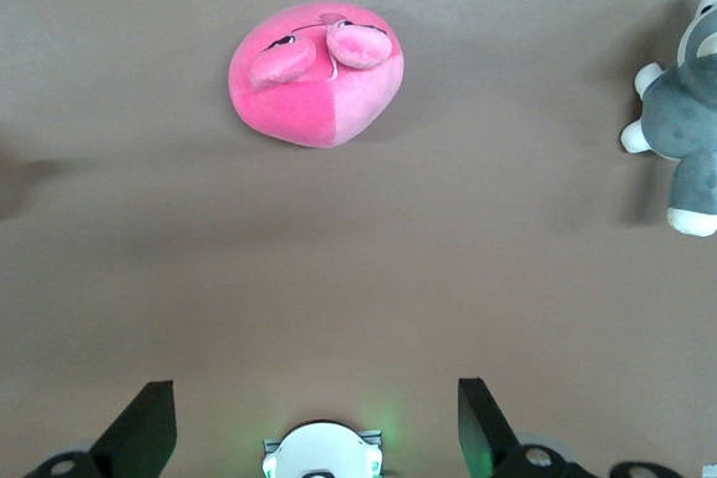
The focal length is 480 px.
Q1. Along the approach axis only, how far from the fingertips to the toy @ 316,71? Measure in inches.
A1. about 11.6 inches

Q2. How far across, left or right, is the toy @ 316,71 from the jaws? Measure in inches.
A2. left by 0.6 inches

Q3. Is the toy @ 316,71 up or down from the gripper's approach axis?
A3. up

